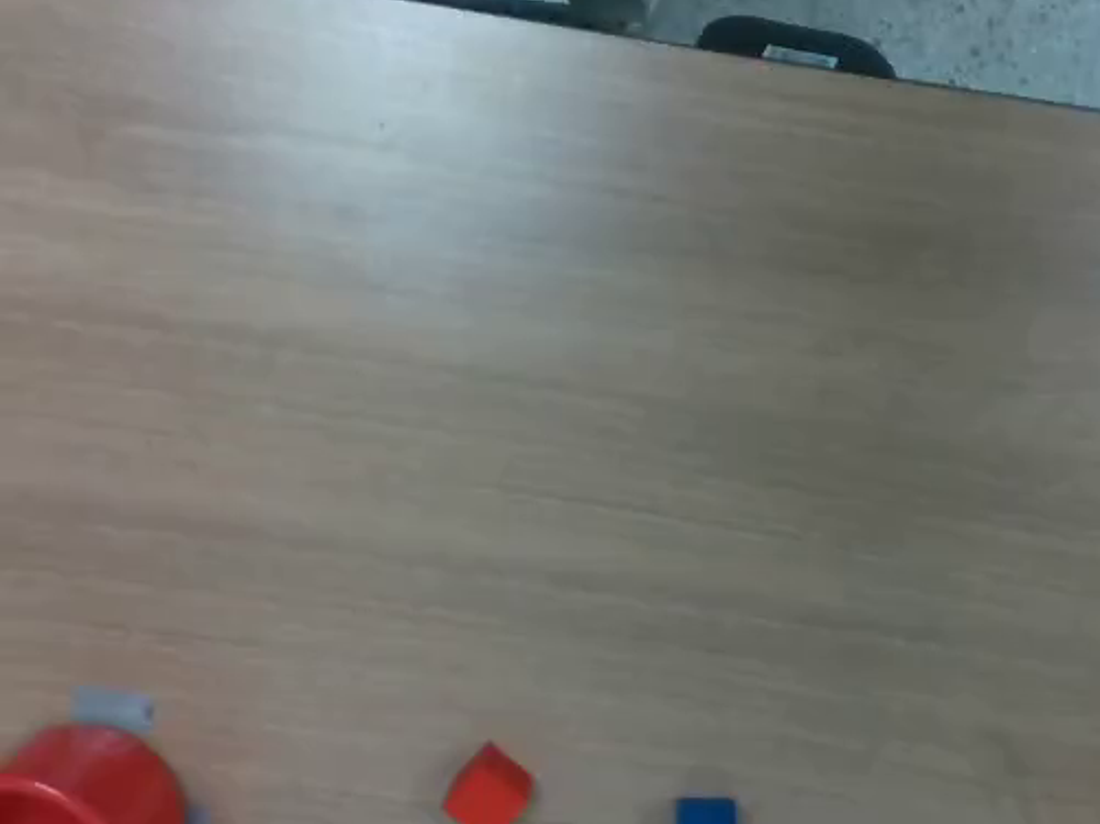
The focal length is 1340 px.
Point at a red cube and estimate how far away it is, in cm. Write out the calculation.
Pixel: (490, 792)
Opposite edges: (460, 771), (517, 816)
Apparent size = sqrt((517 - 460)^2 + (816 - 771)^2) = 73 px
True size: about 3.0 cm
Distance from the camera = focal length * true size / apparent size = 1340 * 3.0 / 73 = 55.1 cm
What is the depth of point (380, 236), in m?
0.53
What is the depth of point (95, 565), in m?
0.55
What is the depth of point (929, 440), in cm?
54.7
